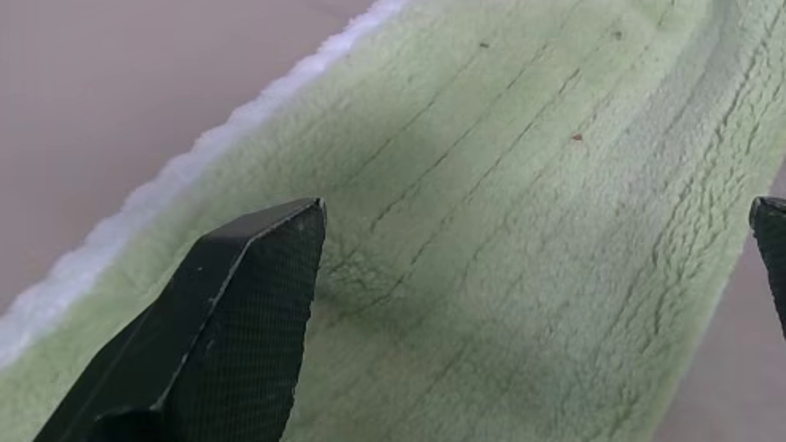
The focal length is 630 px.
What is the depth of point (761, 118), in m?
0.17
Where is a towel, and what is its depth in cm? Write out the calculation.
Pixel: (538, 141)
Opposite edges: (332, 39), (649, 437)
Size in the image = √((649 - 332)² + (437 - 39)²) = 509 px
Real size ≈ 12.3 cm
Depth = focal length × real size / size in the image = 630 × 12.3 / 509 = 15.2 cm
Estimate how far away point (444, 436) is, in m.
0.11
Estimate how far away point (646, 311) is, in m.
0.14
